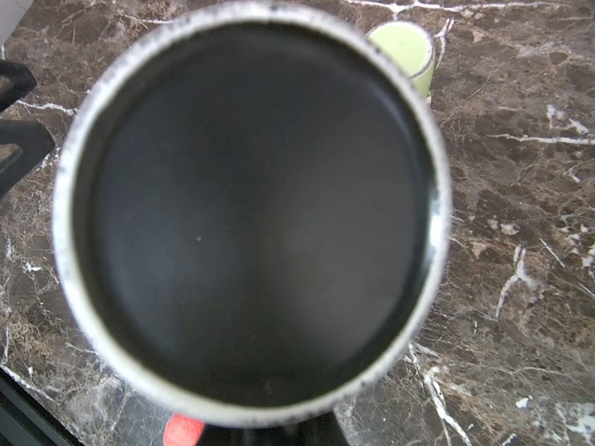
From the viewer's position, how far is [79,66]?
1.260 ft

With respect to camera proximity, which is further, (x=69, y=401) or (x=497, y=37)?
(x=497, y=37)

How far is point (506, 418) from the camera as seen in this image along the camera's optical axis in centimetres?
25.4

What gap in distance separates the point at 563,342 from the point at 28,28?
0.839 meters

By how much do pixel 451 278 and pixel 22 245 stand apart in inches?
20.89

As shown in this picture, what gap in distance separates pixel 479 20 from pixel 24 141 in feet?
1.543

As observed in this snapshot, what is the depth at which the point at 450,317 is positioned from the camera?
10.80 inches

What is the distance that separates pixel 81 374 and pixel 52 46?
0.484 m

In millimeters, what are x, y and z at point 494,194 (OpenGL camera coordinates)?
(204, 28, -297)

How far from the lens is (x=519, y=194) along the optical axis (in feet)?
0.968

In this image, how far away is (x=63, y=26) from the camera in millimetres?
406

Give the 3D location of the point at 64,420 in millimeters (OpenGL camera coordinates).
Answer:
(-263, -209, -275)

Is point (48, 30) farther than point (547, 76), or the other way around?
point (48, 30)

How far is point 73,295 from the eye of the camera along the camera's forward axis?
4.7 centimetres

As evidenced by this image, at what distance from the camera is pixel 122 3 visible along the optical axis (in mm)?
404

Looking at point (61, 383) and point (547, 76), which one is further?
point (547, 76)

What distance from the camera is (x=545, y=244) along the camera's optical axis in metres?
0.283
